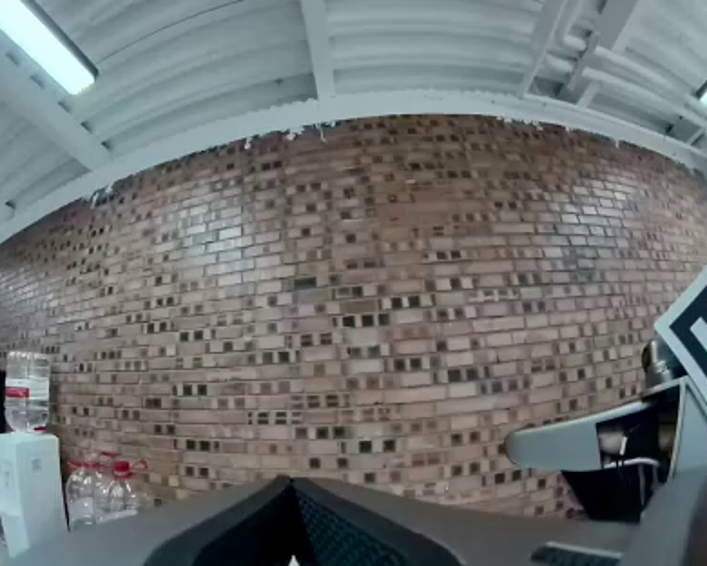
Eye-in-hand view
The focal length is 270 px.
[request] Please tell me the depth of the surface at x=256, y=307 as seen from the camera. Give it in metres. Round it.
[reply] around 1.09 m
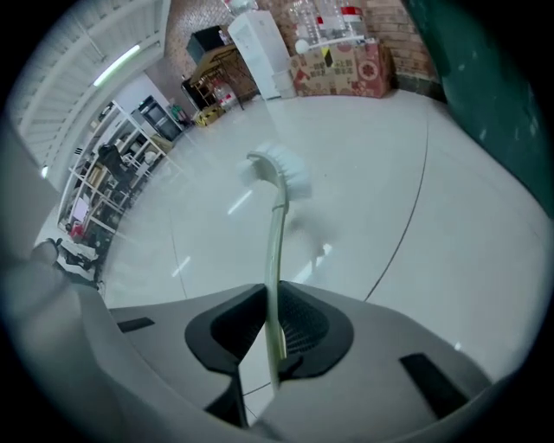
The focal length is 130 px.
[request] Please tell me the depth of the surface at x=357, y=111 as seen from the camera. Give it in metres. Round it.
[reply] around 0.43 m
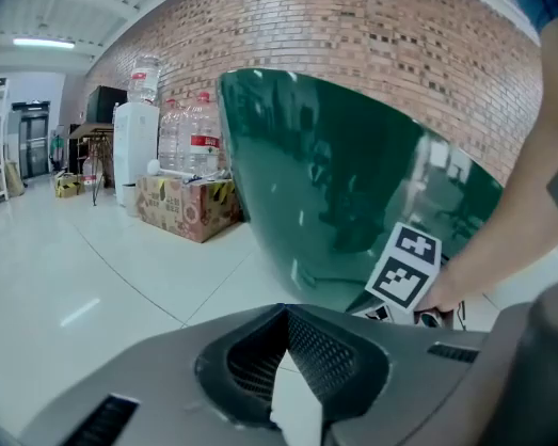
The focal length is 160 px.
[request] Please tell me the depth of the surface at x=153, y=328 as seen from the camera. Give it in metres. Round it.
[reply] around 0.34 m
